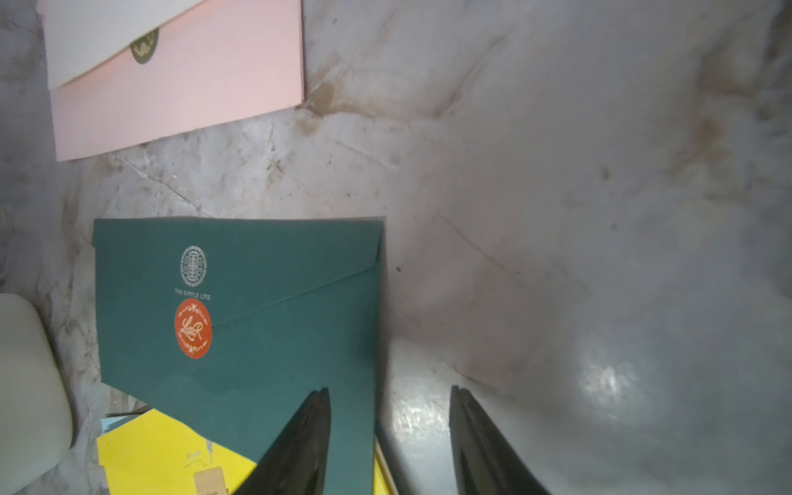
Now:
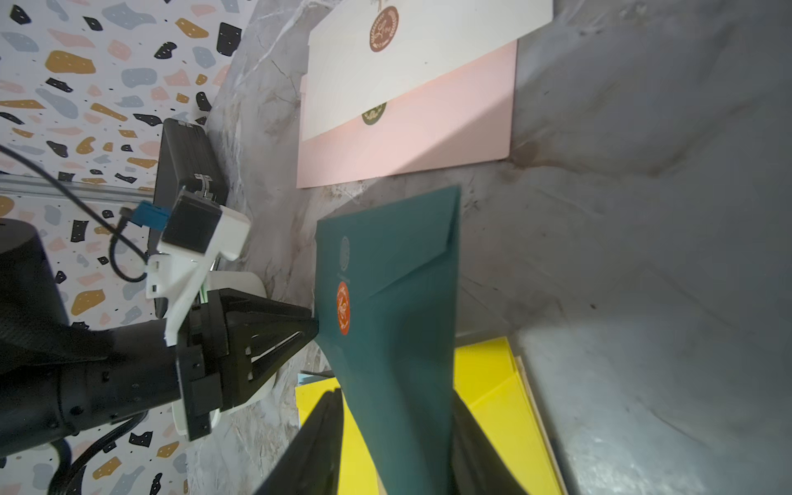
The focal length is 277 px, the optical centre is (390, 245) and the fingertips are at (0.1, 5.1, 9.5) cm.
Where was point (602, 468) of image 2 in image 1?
[420, 438]
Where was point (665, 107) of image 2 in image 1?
[440, 40]
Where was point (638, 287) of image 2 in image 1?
[434, 241]
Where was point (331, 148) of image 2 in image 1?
[96, 99]
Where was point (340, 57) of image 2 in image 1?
out of view
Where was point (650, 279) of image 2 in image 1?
[442, 232]
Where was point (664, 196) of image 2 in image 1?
[446, 139]
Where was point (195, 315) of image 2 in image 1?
out of view
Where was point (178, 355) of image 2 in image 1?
out of view
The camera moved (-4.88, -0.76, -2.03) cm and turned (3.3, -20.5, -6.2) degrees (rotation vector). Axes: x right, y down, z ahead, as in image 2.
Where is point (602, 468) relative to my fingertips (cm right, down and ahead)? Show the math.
In image 1: (420, 438)
Lens distortion: small
Without the rotation = (420, 438) rotated by (-3.3, 20.5, 6.2) degrees = (507, 492)
Shift in x = 507 − 602 = -95 px
Pixels from centre = 507 − 390 = 117 px
Depth = (focal length × move right − pixels from centre × move ahead) ÷ shift = (277 × (-4.88) − 117 × (-2.03)) ÷ (-95) = (-1351.76 − (-237.51)) ÷ (-95) = -1114.25 ÷ (-95) = 11.7 cm
Right of the camera ≈ 9.0 cm
Down from the camera ≈ 8.8 cm
Offset = (right, down, depth) − fingertips = (9.0, 8.8, 11.7) − (0.1, 5.1, 9.5) = (8.9, 3.7, 2.2) cm
Would closing now pinch that exact spot? no
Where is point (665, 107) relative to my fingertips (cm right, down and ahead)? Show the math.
In image 1: (440, 40)
Lens distortion: small
Without the rotation = (440, 40) rotated by (-3.3, 20.5, 6.2) degrees = (575, 47)
Shift in x = 575 − 665 = -90 px
Pixels from centre = 575 − 390 = 185 px
Depth = (focal length × move right − pixels from centre × move ahead) ÷ shift = (277 × (-4.88) − 185 × (-2.03)) ÷ (-90) = (-1351.76 − (-375.55)) ÷ (-90) = -976.21 ÷ (-90) = 10.8 cm
Right of the camera ≈ 10.8 cm
Down from the camera ≈ -5.0 cm
Offset = (right, down, depth) − fingertips = (10.8, -5.0, 10.8) − (0.1, 5.1, 9.5) = (10.7, -10.1, 1.3) cm
Would closing now pinch that exact spot? no
